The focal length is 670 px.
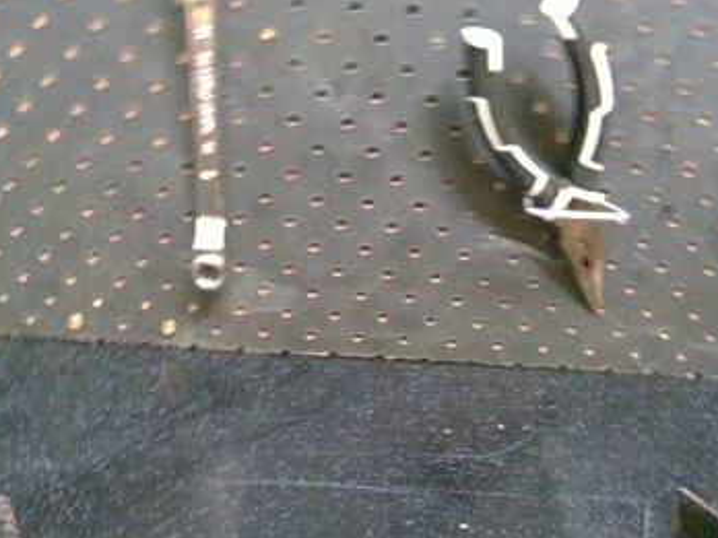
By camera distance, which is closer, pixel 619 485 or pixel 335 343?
pixel 619 485

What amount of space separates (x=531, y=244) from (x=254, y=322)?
0.506ft

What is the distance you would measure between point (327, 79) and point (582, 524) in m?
0.229

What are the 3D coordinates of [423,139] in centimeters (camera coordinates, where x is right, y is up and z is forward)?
(3.1, 6.3, 32.8)

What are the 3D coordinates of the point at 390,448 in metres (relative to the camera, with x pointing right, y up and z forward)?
(0.015, -0.085, 0.317)

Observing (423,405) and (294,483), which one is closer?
(294,483)

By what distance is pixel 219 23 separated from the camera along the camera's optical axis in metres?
0.306

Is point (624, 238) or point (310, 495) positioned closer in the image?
point (310, 495)

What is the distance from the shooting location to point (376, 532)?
0.274 meters

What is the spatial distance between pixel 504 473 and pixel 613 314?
0.116 metres

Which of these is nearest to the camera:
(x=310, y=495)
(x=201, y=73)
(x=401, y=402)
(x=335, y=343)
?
(x=310, y=495)

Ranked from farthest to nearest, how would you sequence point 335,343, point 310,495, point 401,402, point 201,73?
point 335,343
point 401,402
point 201,73
point 310,495

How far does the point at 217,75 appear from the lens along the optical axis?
31.5 cm

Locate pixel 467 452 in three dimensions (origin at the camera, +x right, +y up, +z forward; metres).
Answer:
(0.051, -0.087, 0.318)

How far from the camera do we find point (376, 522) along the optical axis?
0.279 meters

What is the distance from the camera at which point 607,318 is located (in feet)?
1.212

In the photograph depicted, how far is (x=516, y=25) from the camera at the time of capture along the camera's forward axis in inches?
12.04

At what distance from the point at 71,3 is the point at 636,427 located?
1.118 feet

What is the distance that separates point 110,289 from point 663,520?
0.965 feet

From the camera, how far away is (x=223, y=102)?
320 millimetres

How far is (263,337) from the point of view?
374 mm

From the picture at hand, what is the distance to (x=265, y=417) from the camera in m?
0.329

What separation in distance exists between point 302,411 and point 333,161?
0.412ft
